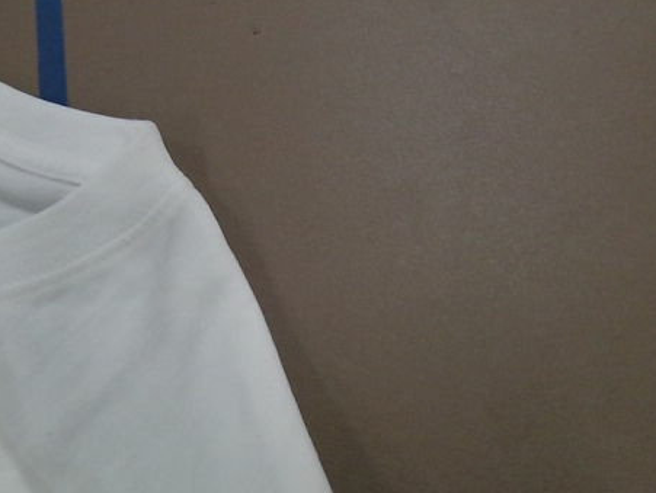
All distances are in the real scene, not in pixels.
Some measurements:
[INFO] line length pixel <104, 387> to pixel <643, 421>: 0.148 meters
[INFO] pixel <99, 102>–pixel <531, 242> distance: 0.150 meters
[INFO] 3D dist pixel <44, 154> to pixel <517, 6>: 0.168 meters
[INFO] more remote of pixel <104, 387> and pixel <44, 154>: Pixel <44, 154>
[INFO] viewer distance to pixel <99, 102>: 0.231 meters
